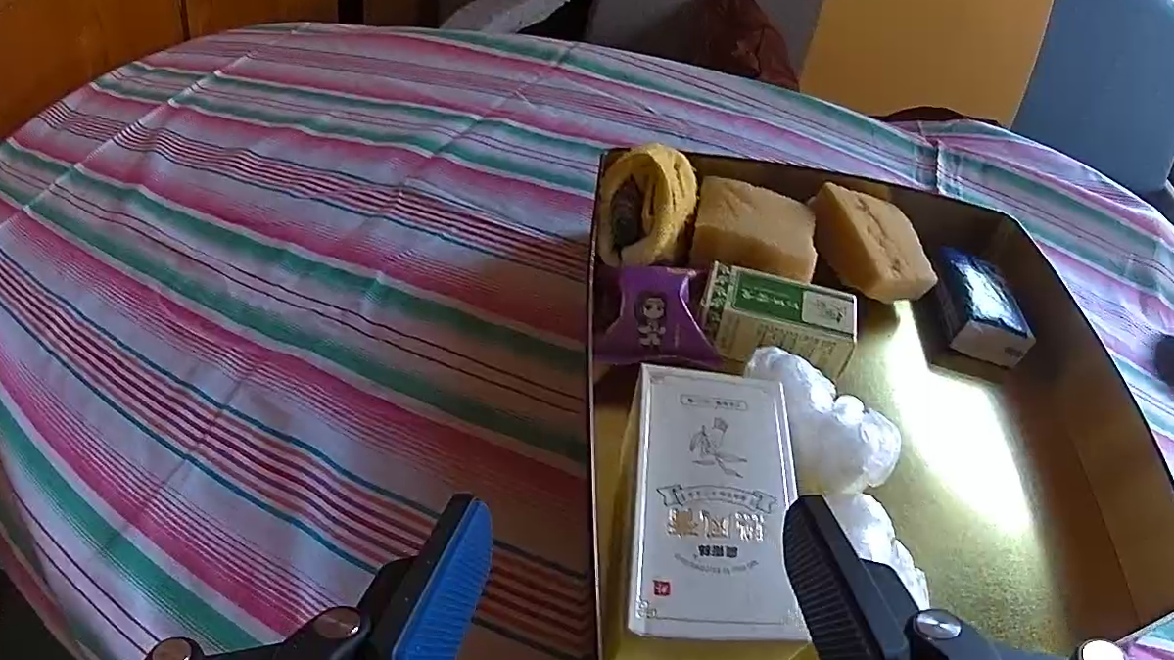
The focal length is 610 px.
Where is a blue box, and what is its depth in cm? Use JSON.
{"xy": [983, 301], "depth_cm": 30.6}
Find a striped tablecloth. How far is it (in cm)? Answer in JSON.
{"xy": [259, 266], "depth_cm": 29.1}
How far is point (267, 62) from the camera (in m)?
0.477
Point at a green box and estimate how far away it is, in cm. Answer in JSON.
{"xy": [782, 317], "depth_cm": 26.1}
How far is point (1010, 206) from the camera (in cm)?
46.4
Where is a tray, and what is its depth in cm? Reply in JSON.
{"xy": [994, 492], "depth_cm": 25.5}
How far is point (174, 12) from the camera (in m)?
0.582
